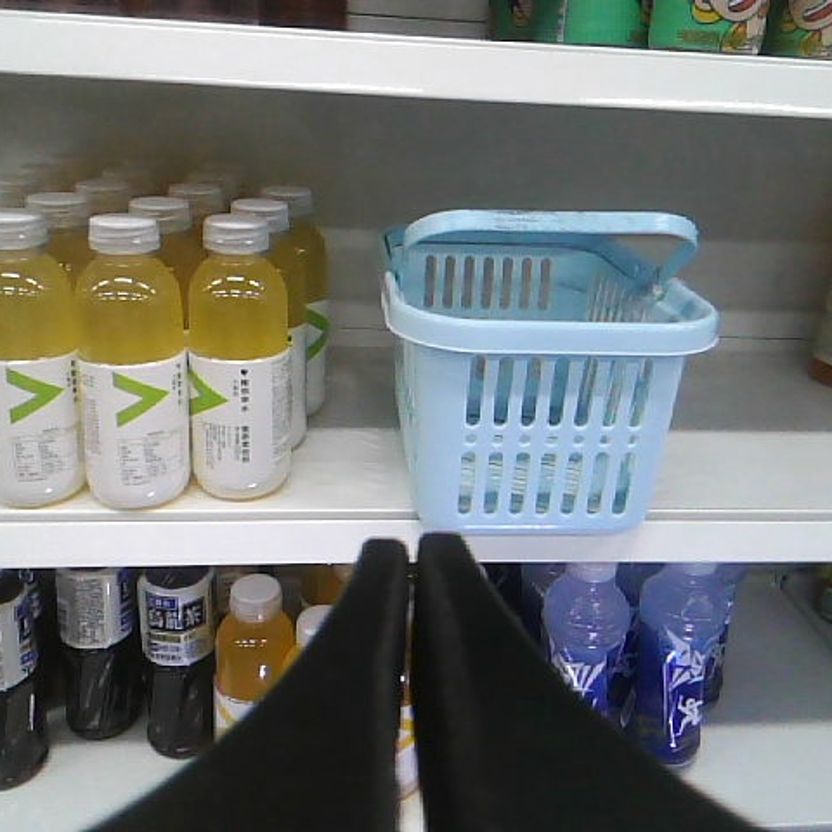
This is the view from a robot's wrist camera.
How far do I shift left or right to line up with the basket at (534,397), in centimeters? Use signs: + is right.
7.9
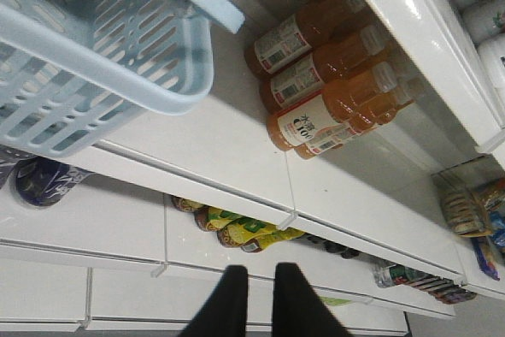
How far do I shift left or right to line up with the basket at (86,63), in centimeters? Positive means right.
-9.3
